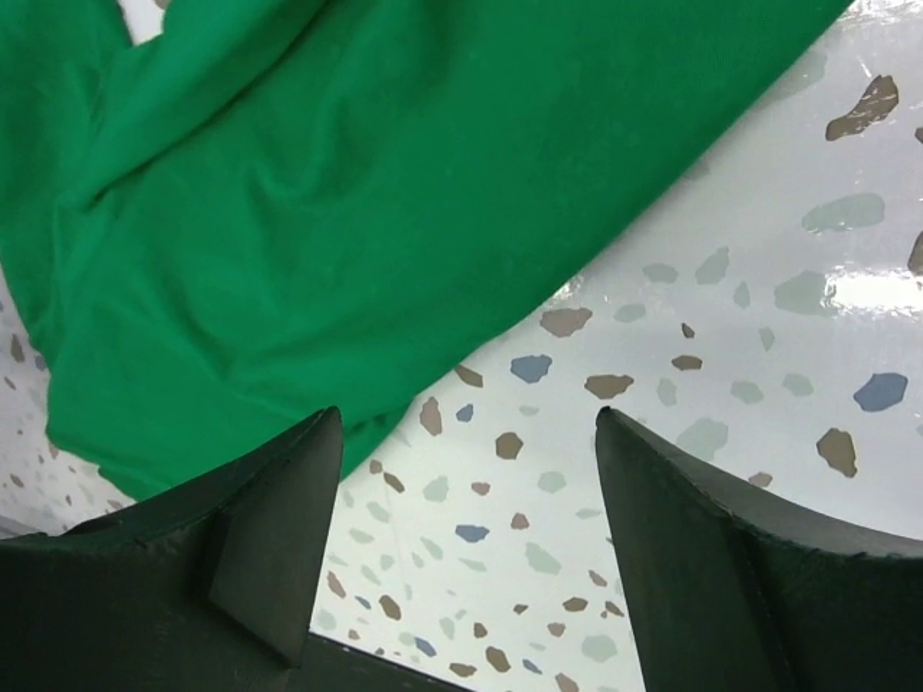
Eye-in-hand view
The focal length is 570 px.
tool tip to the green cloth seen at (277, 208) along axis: 11.3 centimetres
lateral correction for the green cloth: left
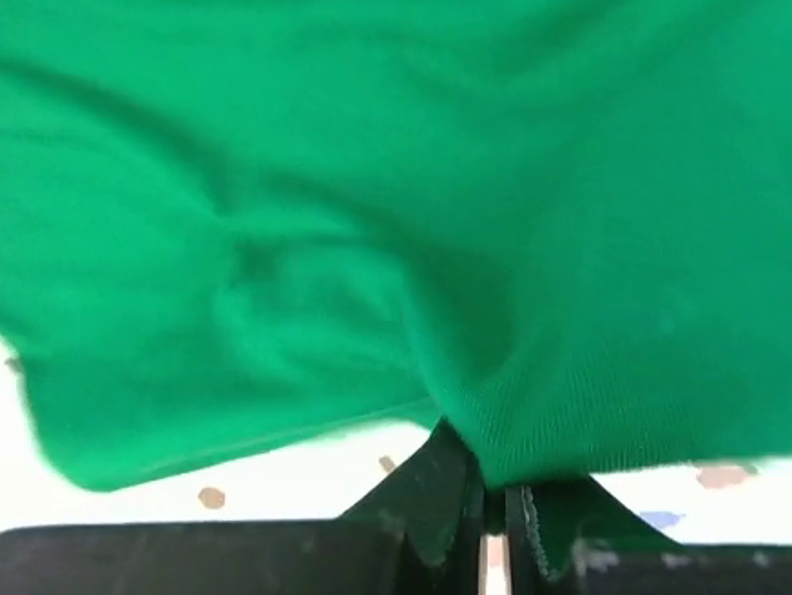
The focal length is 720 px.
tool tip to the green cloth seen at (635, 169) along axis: 7.5 centimetres
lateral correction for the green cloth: right
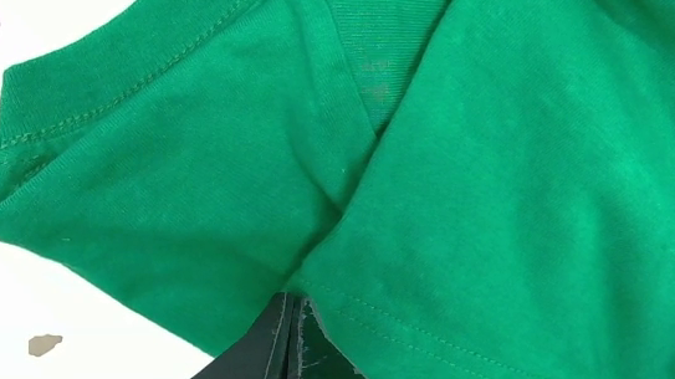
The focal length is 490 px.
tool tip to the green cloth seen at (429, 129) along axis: 3.0 centimetres
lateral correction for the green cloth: right
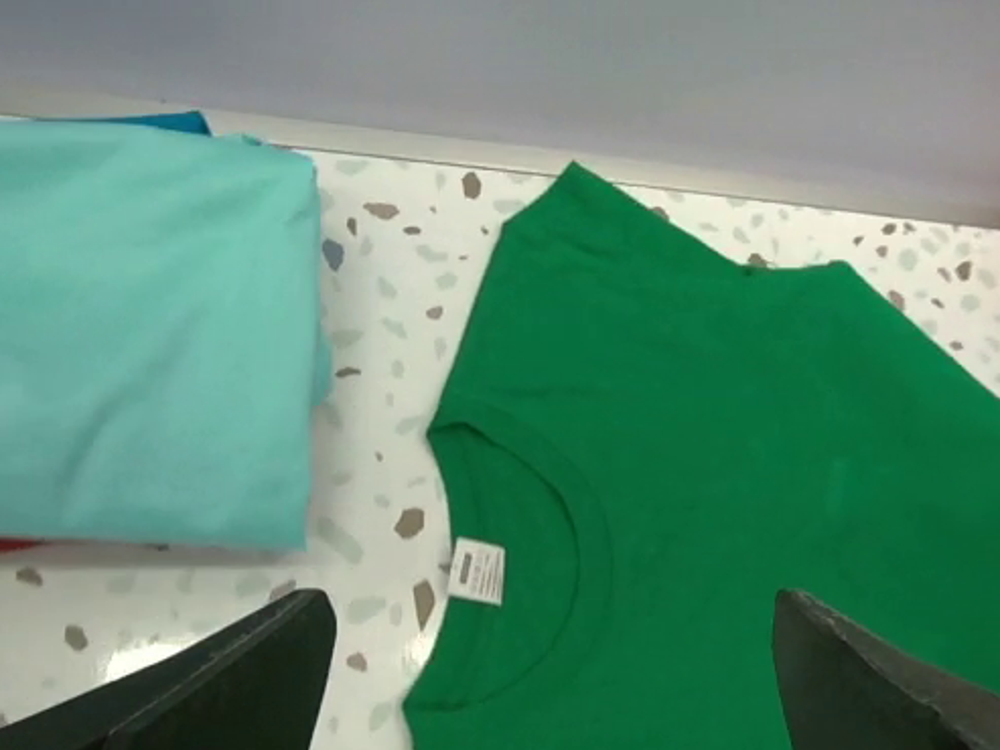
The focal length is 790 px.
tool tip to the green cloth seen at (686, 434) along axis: 26.9 centimetres
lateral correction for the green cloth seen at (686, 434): right
